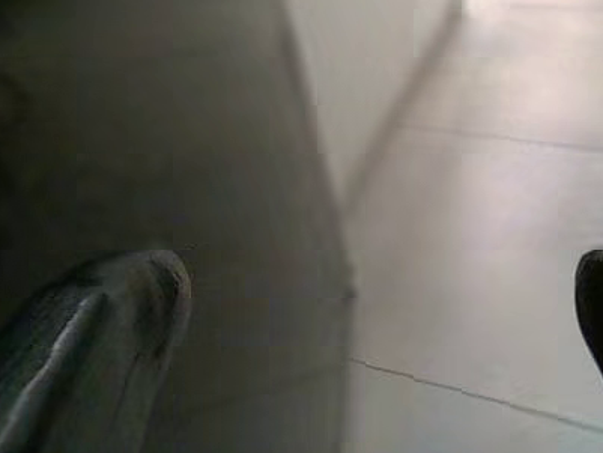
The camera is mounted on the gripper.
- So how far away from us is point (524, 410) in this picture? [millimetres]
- About 790 millimetres from the camera.
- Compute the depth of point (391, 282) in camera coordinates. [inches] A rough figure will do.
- It's 37 inches away.
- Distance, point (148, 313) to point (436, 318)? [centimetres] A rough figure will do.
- approx 83 centimetres
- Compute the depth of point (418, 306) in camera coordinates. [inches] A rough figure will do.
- About 35 inches from the camera.
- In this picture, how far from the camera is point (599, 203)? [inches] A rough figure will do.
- About 38 inches from the camera.
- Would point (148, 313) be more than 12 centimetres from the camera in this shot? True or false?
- false
